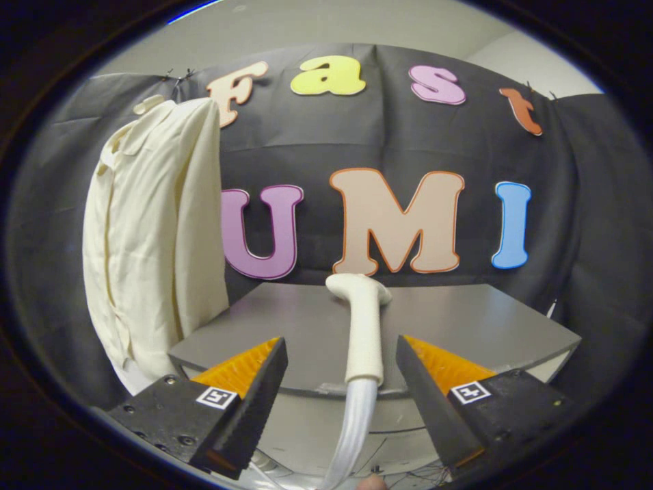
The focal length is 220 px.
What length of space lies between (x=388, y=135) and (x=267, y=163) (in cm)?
32.5

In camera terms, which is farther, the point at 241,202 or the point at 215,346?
the point at 241,202

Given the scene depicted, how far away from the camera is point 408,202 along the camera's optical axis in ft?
1.691

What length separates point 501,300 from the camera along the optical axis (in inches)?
12.82

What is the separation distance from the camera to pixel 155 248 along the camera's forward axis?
21.8 centimetres

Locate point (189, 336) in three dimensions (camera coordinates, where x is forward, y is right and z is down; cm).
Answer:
(24.0, -19.1, 13.8)

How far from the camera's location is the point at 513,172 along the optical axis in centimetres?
45.6

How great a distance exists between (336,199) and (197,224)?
1.158ft

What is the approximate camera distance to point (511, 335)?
19.8 cm

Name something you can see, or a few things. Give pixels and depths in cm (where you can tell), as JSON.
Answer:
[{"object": "grey table", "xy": [483, 327], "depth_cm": 24.0}, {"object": "cream shirt", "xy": [151, 231]}]

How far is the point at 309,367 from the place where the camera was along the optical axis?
19.7 centimetres

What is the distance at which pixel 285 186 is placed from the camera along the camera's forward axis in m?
0.552

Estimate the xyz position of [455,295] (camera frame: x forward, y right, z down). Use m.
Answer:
(0.378, 0.253, 0.112)

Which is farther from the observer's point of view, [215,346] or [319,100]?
[319,100]

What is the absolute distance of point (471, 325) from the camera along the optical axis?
25.3cm

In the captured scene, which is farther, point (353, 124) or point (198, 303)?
point (353, 124)

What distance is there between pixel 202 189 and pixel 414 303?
392 millimetres

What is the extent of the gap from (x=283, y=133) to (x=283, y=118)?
64mm
